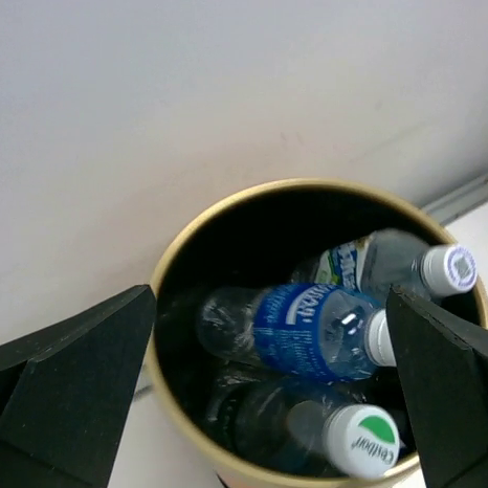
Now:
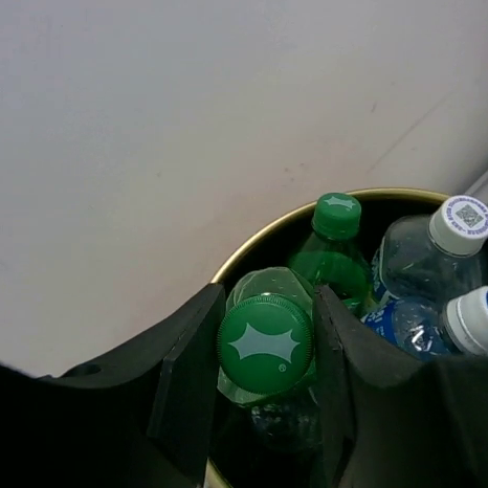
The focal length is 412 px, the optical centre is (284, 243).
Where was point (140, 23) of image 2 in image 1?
out of view
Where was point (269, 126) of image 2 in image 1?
[284, 92]
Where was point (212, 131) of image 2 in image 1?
[231, 80]
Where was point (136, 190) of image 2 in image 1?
[143, 113]
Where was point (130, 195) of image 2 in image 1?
[136, 116]
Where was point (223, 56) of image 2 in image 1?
[266, 12]
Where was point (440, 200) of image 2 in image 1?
[417, 216]
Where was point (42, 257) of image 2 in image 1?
[33, 149]
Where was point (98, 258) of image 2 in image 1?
[87, 167]
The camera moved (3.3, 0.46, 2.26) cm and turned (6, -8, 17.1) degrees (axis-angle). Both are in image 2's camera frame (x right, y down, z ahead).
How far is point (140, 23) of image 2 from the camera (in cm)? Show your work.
In image 1: out of view, so can't triangulate
Depth ≈ 29.0 cm
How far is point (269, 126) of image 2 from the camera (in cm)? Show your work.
In image 1: (284, 92)
Lens distortion: small
Without the rotation = (284, 92) rotated by (-6, 8, -17.1) degrees = (303, 136)
Disparity in x = 303 − 269 = 34 px
Pixels from centre = 303 − 284 = 19 px
Depth = (focal length × move right − pixels from centre × move ahead) / disparity = (412 × 3.3 − 19 × 2.26) / 34 = (1359.6 − 42.94) / 34 = 1316.66 / 34 = 38.7 cm
